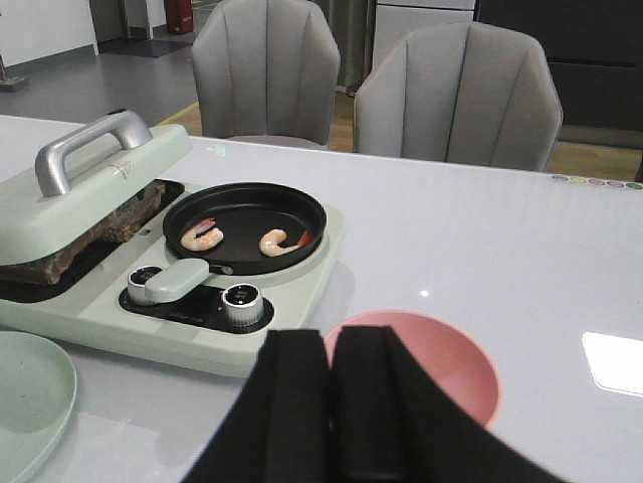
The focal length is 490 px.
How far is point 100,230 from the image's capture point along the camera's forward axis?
482mm

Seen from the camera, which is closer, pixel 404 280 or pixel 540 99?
pixel 404 280

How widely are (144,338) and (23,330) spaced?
12.6 cm

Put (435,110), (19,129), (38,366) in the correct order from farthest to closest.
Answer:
(435,110)
(19,129)
(38,366)

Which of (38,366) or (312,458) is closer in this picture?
(312,458)

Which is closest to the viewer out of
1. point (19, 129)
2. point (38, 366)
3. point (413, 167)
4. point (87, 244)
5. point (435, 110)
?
point (38, 366)

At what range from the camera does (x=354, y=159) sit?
0.853m

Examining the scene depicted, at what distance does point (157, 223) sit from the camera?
0.528 m

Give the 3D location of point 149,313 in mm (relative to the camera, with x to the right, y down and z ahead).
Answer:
(-137, 67, 402)

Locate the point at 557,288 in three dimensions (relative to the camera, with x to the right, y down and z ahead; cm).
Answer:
(26.3, 6.4, 55.1)

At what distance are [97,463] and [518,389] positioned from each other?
13.15 inches

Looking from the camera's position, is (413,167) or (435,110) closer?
(413,167)

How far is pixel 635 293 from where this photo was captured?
547mm

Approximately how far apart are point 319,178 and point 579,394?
475 mm

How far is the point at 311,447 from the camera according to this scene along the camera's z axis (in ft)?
0.248

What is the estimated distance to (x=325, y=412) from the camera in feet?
0.279

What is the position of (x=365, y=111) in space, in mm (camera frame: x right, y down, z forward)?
(113, -291, 1213)

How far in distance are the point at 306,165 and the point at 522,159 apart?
595 millimetres

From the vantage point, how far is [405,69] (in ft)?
4.072

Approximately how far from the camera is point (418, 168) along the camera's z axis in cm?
82.6

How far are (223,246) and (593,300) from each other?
396 millimetres

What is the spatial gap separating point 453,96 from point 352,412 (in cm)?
127.1

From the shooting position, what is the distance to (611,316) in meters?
0.511
